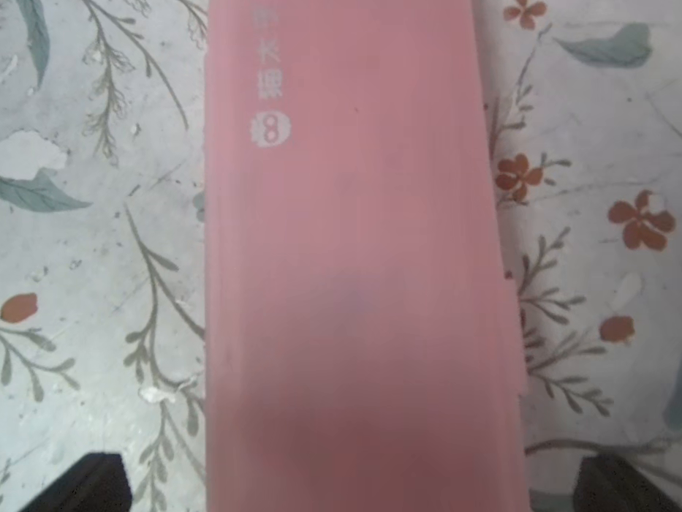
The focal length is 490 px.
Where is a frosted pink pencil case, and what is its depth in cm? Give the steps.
Location: (383, 343)
Endpoints: (206, 295), (510, 287)
Size in pixels = √((510 - 206)² + (295 - 287)²) = 304 px
True size ≈ 8.4 cm
Depth = focal length · true size / size in pixels = 490 · 8.4 / 304 = 13.5 cm
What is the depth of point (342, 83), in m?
0.143
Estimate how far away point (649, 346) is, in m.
0.136
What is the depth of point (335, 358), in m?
0.128
